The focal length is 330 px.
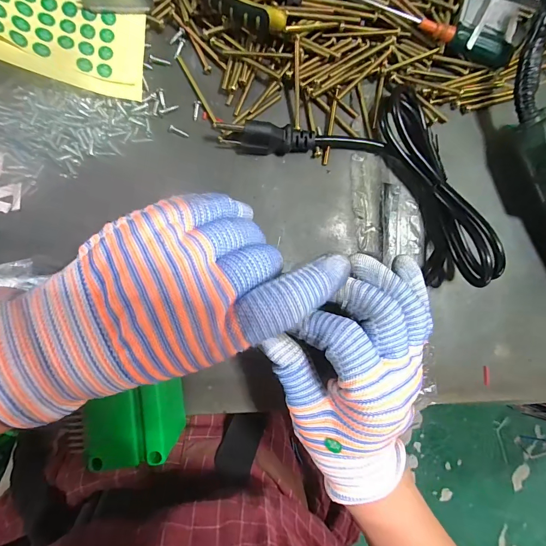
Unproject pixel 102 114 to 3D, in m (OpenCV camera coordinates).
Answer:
(-0.121, -0.112, 0.237)

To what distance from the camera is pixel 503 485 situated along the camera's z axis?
107.7cm

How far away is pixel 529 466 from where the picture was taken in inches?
42.01

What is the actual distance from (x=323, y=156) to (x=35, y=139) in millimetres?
206

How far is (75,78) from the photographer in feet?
0.737

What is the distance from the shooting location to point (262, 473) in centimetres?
30.3

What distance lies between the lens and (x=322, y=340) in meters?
0.173

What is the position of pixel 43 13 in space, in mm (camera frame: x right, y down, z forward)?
(-151, -171, 220)

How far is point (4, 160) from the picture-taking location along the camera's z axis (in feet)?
0.768

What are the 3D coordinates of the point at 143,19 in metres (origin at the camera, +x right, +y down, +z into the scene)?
(-0.091, -0.178, 0.235)

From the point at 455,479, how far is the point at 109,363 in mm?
1302

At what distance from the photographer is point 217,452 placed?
0.952ft

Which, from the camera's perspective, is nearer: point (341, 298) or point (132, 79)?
point (341, 298)

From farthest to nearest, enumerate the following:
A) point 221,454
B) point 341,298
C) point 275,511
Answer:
point 221,454
point 275,511
point 341,298

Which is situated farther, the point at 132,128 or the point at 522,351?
the point at 522,351

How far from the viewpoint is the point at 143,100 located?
242 mm

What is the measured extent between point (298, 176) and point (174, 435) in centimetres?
20.2

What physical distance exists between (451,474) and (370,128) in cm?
122.2

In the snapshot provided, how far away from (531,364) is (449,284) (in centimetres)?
9.6

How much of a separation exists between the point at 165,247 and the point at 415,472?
3.989 ft

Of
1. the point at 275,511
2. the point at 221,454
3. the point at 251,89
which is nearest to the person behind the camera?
the point at 275,511

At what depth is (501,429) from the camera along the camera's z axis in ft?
3.432

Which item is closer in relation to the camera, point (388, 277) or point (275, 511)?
point (388, 277)
